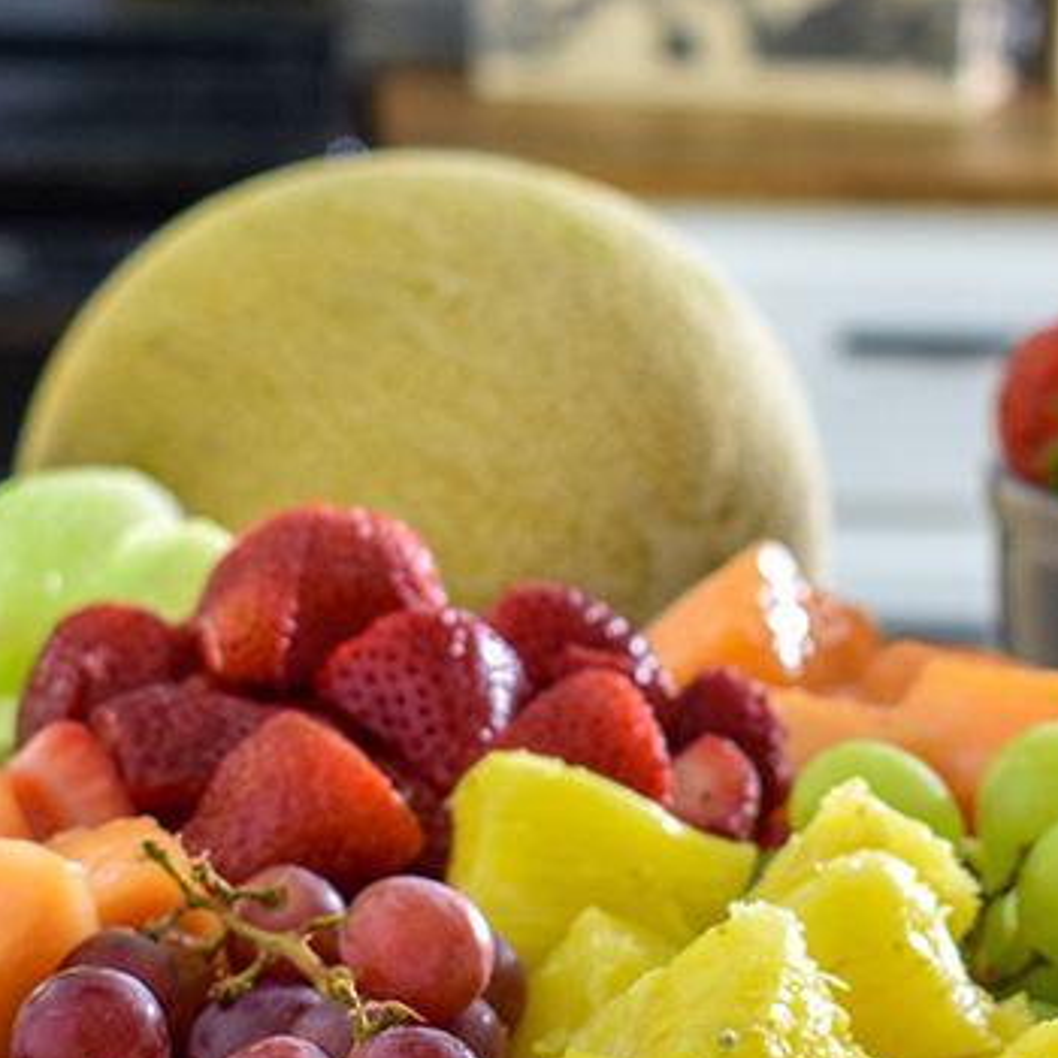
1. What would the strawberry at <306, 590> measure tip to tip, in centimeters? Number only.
3.4
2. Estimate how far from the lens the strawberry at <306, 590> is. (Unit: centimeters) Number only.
49.9
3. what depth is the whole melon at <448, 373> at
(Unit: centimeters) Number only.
70.6
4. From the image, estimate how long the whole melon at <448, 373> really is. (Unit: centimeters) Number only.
15.3
